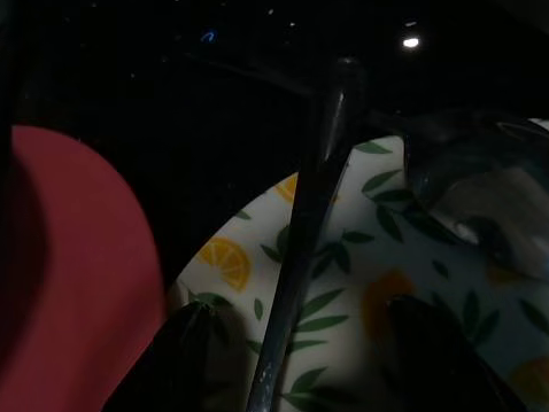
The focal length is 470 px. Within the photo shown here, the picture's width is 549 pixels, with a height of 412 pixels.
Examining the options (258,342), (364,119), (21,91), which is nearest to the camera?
(258,342)

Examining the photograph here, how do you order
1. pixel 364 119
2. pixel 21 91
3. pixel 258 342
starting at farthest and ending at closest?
pixel 21 91 > pixel 364 119 > pixel 258 342

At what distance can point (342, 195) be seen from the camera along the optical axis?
0.457 feet

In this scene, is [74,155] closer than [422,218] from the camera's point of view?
No

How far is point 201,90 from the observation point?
7.62 inches

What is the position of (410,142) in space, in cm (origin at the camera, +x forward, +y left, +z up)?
(13.5, -3.9, 1.8)

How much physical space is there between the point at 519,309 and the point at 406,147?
54mm

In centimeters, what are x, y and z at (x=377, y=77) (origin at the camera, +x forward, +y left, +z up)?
(17.8, -3.9, 4.8)

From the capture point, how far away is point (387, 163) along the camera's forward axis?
0.14 m

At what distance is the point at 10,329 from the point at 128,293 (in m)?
0.04

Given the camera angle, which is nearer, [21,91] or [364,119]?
[364,119]

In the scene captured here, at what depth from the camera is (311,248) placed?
0.13 metres

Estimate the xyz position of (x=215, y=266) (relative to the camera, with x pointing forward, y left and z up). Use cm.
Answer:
(13.6, 1.7, -1.8)

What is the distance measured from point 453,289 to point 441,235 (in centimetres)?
1.6

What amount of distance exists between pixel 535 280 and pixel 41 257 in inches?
5.77

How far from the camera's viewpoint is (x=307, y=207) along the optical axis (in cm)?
13.9

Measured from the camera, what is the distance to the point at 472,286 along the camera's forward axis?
0.12 m

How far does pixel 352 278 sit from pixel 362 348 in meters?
0.02

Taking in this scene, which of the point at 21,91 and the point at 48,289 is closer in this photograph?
the point at 48,289

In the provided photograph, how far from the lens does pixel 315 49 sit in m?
0.19

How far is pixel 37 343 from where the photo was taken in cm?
13.5

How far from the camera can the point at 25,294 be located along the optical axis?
14.6 centimetres

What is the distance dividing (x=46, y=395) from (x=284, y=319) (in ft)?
0.23
